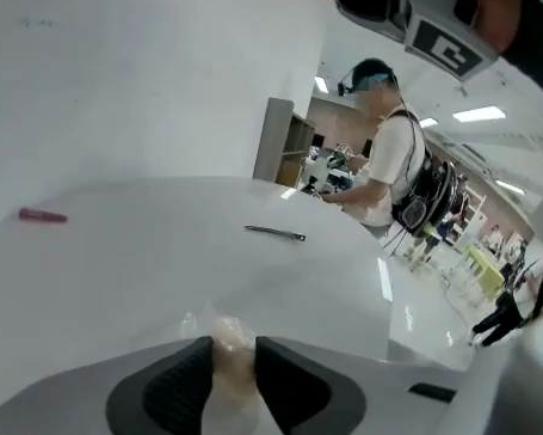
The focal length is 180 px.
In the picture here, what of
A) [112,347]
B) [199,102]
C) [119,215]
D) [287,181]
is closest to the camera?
[112,347]

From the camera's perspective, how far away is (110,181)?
0.297m

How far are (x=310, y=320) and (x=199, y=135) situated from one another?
58.3cm

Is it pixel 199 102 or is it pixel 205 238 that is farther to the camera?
pixel 199 102

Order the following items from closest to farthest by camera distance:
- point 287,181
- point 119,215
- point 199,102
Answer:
point 119,215
point 199,102
point 287,181

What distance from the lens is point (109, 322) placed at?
0.283ft

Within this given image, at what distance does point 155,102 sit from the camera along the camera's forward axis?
344 millimetres

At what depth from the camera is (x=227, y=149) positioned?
0.711 m

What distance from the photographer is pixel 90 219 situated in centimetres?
17.6

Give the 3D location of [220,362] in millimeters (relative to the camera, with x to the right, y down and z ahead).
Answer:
(-26, 82, 79)

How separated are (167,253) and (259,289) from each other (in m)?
0.106

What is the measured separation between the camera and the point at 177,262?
0.164m

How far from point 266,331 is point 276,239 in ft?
0.452

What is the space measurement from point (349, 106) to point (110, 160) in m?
5.533

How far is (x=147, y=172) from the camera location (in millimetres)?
391

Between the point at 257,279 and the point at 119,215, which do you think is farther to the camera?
the point at 119,215

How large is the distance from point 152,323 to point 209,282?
0.211 ft

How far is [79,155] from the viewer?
0.715 ft

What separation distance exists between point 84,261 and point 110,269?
0.037 meters

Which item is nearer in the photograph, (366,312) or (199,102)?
(366,312)

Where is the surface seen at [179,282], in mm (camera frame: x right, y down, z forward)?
(-83, 59, 143)

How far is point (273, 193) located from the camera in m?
0.422

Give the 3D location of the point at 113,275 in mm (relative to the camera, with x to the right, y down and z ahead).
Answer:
(-146, 50, 122)
